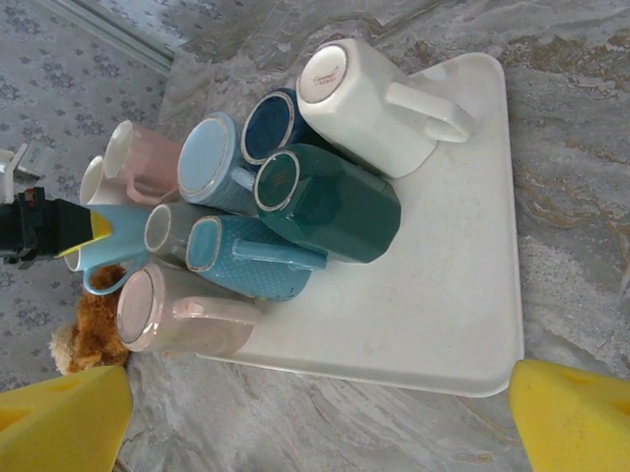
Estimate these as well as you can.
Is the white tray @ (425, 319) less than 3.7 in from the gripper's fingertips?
Nope

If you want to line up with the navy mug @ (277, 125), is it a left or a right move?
Left

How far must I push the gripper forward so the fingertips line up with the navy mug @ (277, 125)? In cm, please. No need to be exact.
28 cm

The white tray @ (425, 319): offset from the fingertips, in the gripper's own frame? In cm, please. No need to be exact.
9 cm to the right, 11 cm down, 17 cm forward

